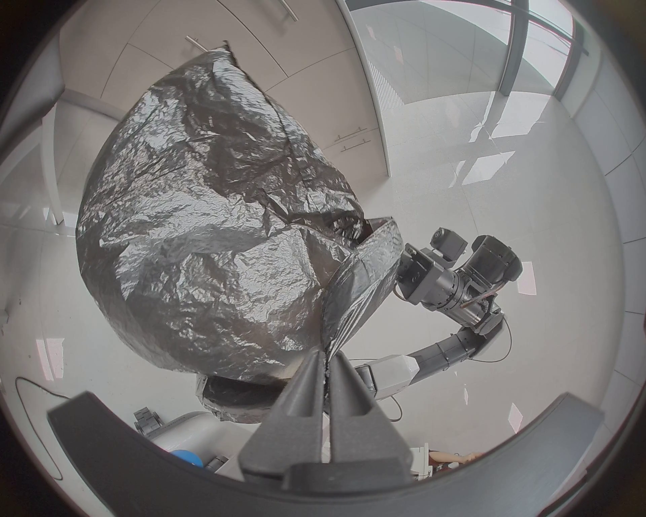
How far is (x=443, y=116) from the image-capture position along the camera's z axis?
33.55 inches

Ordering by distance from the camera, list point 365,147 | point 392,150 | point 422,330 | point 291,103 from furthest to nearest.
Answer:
point 392,150 → point 422,330 → point 365,147 → point 291,103

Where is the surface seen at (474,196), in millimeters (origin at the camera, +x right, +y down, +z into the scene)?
(881, -360, 773)

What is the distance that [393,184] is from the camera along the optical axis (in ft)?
3.218

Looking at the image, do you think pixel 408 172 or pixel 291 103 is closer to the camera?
pixel 291 103

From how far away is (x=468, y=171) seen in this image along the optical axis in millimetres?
789

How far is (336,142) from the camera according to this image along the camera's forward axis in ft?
2.268

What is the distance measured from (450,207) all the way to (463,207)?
7.5 centimetres

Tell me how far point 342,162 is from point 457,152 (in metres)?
0.764

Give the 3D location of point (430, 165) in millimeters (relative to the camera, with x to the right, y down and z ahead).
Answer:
(670, -578, 891)

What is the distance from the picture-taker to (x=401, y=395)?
2.728 ft

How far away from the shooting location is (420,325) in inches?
33.69

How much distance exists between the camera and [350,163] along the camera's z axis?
0.858 m

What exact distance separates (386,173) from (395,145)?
0.829ft

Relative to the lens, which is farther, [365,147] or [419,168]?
[419,168]

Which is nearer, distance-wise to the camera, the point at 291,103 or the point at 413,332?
the point at 291,103

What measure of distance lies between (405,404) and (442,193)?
128.3 centimetres

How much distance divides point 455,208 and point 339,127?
2.499ft

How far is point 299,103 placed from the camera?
475mm

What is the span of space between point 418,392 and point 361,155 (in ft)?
4.488

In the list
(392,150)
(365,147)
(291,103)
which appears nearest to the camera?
(291,103)

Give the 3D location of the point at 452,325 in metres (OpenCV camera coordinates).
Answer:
(0.710, 0.362, 0.784)

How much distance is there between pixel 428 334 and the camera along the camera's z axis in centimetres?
83.2
